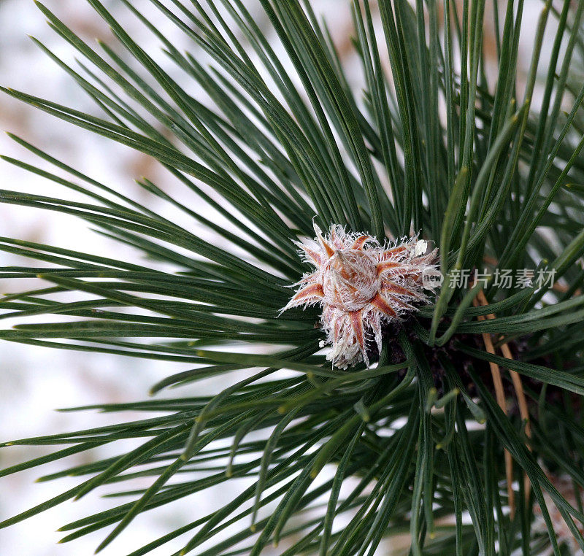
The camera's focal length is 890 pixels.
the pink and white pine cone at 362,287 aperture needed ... 0.027 m
